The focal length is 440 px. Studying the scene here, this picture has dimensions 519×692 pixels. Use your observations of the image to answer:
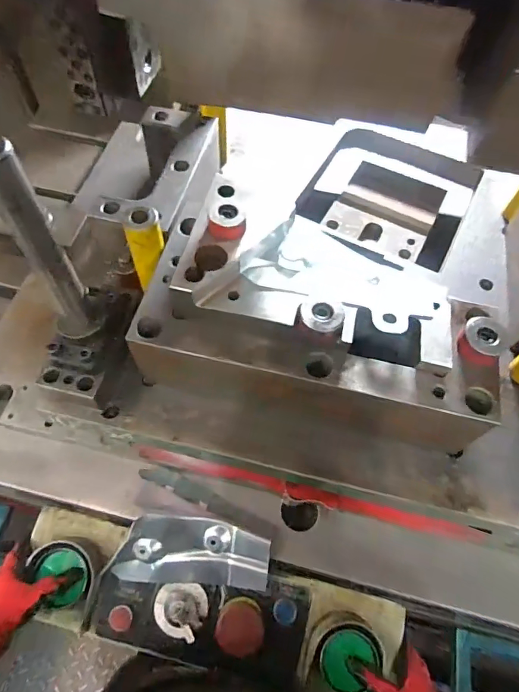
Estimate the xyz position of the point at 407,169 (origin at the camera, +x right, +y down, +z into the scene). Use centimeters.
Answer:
(27.6, -32.9, 83.6)

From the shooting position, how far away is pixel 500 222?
0.701 m

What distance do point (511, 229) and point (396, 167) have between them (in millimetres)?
255

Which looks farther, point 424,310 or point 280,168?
point 280,168

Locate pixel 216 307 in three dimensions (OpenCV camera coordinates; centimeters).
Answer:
(-4.4, -3.9, 44.8)

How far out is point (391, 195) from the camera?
0.795 m

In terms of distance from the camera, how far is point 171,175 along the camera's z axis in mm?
587

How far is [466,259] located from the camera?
679 millimetres

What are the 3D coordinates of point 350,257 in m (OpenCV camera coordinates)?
(0.107, -0.104, 0.525)

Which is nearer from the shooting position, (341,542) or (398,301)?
(398,301)

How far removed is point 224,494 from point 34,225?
1.434 feet

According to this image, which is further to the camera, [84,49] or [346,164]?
[346,164]

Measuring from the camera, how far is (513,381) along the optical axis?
56.0 centimetres

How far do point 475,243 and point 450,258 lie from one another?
0.148 ft

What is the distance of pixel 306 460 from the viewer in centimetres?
52.8

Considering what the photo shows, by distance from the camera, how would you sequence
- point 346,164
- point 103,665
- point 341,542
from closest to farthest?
point 341,542, point 103,665, point 346,164

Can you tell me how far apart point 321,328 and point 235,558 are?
0.328 m

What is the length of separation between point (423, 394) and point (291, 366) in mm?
132

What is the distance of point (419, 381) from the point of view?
1.456 feet

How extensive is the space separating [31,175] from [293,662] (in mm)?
927

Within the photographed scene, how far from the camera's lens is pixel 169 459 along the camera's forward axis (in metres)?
0.571

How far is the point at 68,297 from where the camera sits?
44.0 cm

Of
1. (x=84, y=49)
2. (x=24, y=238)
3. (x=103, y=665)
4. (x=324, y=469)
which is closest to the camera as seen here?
(x=24, y=238)
